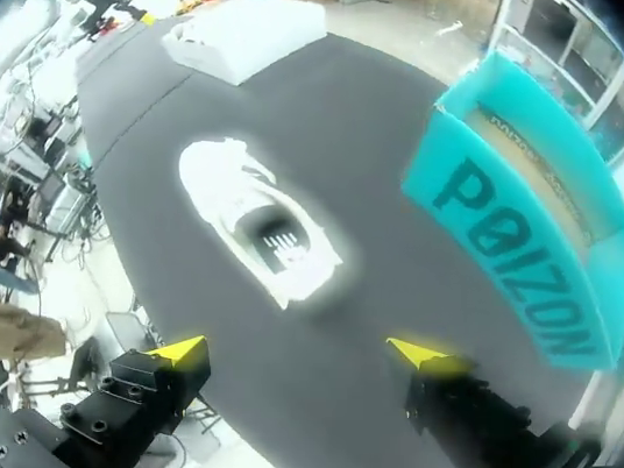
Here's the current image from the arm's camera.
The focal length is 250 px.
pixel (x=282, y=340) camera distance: 28 cm
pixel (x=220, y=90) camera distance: 44 cm
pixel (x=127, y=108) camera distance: 49 cm
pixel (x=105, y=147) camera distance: 45 cm
